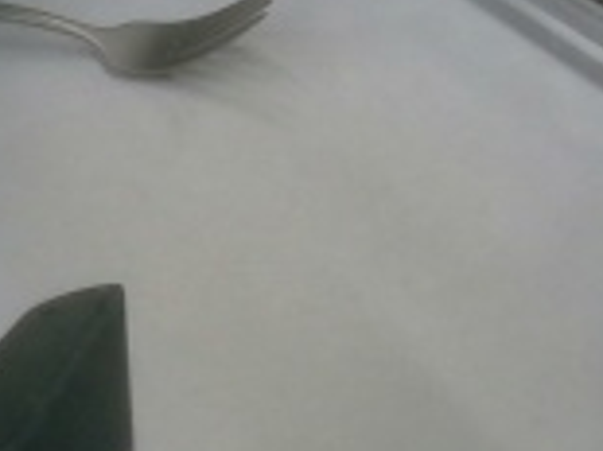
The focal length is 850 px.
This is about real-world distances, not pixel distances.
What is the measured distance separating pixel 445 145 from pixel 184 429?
0.101 m

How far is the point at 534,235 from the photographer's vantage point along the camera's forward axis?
0.680 ft

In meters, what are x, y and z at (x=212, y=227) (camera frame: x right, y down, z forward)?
(-0.023, 0.001, 0.221)

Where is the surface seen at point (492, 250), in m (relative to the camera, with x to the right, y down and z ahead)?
(0.046, 0.006, 0.206)

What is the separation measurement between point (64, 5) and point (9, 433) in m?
0.239

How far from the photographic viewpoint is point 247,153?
0.234 meters

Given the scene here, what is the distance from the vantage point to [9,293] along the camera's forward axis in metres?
0.216

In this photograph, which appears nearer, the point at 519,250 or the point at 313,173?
the point at 519,250

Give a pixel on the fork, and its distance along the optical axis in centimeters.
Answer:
[126,29], 26.8 centimeters

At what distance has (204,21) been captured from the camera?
264 mm

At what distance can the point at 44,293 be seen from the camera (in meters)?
0.214

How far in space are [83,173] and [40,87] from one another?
1.59 inches

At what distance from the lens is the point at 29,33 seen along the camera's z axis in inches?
10.94

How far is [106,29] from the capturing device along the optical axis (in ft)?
0.887

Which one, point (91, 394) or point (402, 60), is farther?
point (402, 60)

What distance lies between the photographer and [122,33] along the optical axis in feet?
0.879

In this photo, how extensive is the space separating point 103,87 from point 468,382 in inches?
5.60
